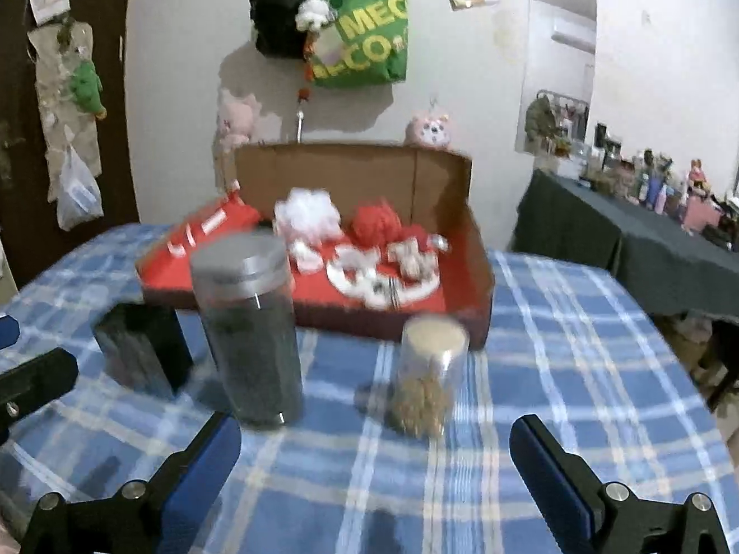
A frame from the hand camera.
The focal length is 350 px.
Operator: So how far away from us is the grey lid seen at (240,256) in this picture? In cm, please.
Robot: Around 16.7 cm
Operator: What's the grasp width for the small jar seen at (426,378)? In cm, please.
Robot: Around 4.0 cm
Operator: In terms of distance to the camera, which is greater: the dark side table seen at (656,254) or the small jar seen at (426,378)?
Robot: The dark side table
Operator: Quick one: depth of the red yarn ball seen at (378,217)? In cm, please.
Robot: Around 43.8 cm
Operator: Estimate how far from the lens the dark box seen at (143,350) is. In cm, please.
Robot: Around 21.3 cm
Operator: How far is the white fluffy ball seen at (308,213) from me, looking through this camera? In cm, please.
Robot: Around 42.5 cm
